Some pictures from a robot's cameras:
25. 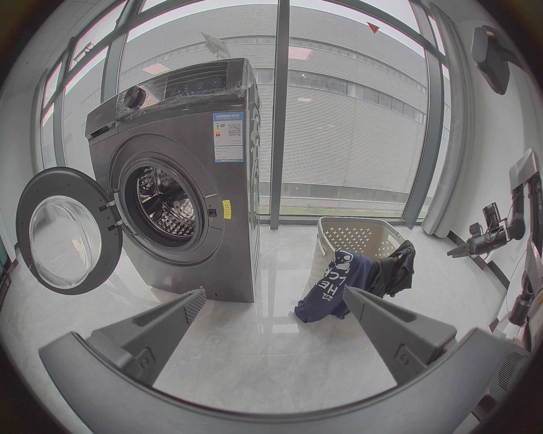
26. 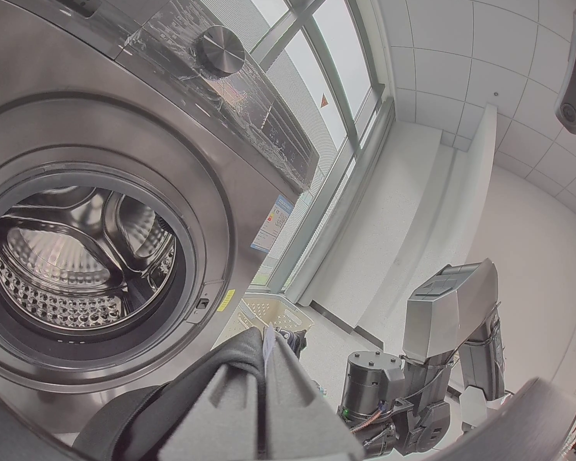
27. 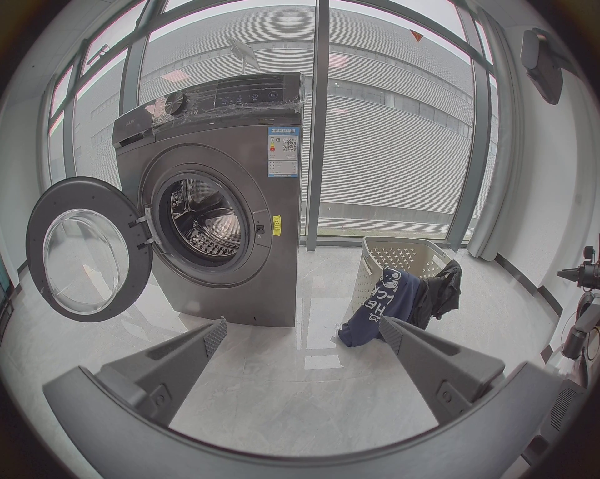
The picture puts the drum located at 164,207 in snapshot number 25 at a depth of 67.3 centimetres.
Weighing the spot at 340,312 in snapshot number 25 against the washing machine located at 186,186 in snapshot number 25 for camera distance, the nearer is the washing machine located at 186,186 in snapshot number 25.
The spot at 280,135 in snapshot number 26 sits 29.8 centimetres from the camera.
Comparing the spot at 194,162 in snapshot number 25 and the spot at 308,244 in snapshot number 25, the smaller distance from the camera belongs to the spot at 194,162 in snapshot number 25.
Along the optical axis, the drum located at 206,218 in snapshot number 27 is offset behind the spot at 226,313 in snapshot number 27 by 12.9 centimetres.
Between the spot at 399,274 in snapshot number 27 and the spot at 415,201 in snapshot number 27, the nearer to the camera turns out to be the spot at 399,274 in snapshot number 27.
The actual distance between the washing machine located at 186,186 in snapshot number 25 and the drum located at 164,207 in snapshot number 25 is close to 47.5 centimetres.
